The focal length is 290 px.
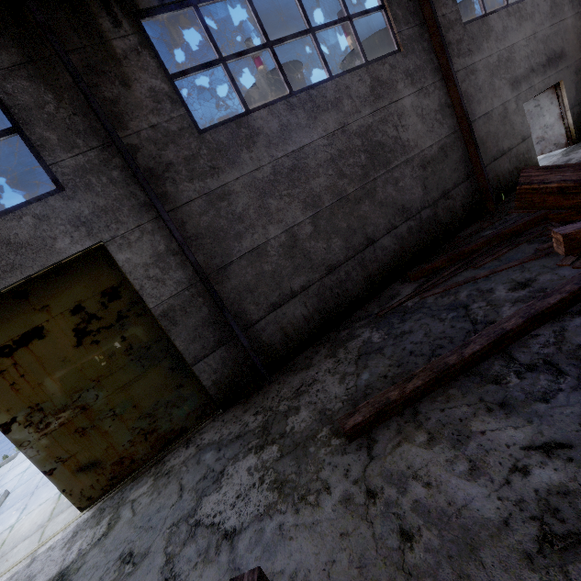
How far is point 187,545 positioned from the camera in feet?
11.8

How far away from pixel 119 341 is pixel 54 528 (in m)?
3.69

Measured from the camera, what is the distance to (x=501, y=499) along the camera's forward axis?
2.48m

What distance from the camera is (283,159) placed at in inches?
240

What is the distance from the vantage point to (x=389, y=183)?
7197mm

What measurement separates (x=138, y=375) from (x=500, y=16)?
13266 mm

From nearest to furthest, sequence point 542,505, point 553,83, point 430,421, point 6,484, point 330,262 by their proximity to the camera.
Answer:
point 542,505
point 430,421
point 330,262
point 6,484
point 553,83

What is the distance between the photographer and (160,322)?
5.36 m

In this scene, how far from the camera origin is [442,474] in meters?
2.88

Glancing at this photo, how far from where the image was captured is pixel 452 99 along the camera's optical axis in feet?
25.6

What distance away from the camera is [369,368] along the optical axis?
16.1ft

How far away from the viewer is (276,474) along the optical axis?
12.7 ft

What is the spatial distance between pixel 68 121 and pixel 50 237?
1.86m

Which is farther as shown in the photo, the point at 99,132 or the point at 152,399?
the point at 152,399

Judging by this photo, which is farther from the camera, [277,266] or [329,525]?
[277,266]

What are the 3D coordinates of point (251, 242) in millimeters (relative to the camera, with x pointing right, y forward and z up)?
(-776, 5937, 967)

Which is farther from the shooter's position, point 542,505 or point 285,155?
point 285,155

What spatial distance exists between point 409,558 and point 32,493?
908cm

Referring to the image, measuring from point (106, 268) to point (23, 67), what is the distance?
315 centimetres

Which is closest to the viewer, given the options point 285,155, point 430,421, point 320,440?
point 430,421

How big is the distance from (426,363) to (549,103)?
39.2 ft

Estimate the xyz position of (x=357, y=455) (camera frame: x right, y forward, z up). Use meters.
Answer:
(0.81, 3.54, -1.99)

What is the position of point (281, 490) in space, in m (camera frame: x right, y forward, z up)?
(-0.11, 3.63, -2.47)
